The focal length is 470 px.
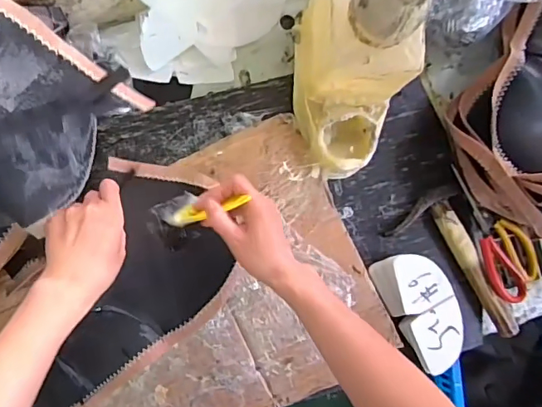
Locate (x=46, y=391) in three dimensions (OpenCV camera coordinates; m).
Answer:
(-0.254, 0.213, 0.492)

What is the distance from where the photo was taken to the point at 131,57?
0.564 metres

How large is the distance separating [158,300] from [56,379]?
145 mm

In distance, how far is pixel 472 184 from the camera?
2.043 ft

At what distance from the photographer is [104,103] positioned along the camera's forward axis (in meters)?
0.418

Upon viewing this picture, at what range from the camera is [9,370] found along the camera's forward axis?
32.7 centimetres

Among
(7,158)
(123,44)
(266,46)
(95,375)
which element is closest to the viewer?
(7,158)

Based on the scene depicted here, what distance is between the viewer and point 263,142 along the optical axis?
22.92 inches

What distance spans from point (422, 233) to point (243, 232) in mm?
275

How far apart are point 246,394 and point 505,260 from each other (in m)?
0.373

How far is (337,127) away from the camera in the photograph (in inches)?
23.83

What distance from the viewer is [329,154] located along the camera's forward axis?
568 millimetres

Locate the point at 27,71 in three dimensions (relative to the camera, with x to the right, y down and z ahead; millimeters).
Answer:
(-206, -111, 385)

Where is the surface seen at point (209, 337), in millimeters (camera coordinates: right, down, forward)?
(-75, 160, 547)

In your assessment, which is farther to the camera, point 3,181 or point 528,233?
point 528,233

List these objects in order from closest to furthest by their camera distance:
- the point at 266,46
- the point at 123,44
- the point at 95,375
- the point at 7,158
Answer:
1. the point at 7,158
2. the point at 95,375
3. the point at 123,44
4. the point at 266,46

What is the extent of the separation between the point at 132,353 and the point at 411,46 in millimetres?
445

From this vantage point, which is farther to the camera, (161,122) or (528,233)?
(528,233)

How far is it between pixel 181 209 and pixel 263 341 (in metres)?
0.185

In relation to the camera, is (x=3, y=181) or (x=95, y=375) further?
(x=95, y=375)

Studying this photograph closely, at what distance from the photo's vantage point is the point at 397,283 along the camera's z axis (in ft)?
1.946

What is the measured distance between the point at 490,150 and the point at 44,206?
0.492 metres

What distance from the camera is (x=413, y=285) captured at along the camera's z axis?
59.9 cm
